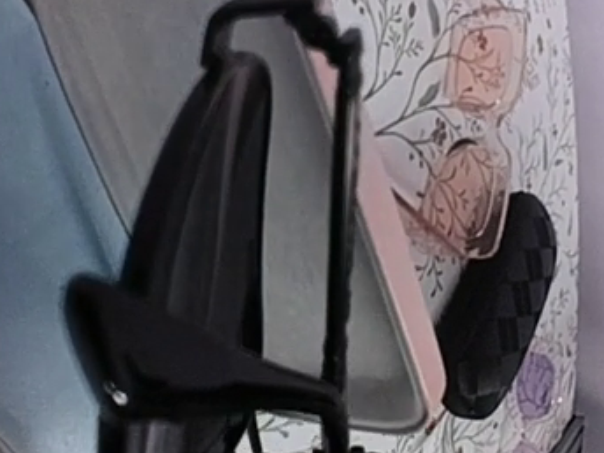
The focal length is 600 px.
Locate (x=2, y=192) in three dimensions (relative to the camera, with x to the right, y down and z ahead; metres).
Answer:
(-0.075, -0.007, 0.137)

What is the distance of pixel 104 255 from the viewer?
0.520 ft

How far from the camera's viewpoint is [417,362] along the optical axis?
13.9cm

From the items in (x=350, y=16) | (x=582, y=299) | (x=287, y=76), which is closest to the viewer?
(x=287, y=76)

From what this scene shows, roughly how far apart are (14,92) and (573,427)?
2.148 feet

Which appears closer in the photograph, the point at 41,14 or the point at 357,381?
the point at 41,14

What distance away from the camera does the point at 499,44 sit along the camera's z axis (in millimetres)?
381

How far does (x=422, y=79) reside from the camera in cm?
30.1

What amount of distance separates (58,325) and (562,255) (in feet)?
1.576

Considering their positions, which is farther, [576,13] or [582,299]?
[582,299]

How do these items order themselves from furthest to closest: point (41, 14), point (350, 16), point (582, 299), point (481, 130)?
point (582, 299)
point (481, 130)
point (350, 16)
point (41, 14)

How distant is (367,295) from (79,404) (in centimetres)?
8.9

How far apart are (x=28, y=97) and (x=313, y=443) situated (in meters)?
0.179

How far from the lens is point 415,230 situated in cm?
30.1

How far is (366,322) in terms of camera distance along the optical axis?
0.139 metres

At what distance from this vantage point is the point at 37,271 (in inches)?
5.77

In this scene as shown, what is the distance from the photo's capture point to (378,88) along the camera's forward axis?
0.884 ft

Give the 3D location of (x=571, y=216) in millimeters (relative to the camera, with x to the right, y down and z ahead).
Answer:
(258, -6, 534)

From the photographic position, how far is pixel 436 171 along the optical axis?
0.315 m

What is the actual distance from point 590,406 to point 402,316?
59.9 centimetres

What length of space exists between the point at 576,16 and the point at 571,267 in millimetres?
267

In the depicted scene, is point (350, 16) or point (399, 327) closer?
point (399, 327)

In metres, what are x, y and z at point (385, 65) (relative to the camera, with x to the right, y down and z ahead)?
(0.039, -0.076, 0.274)
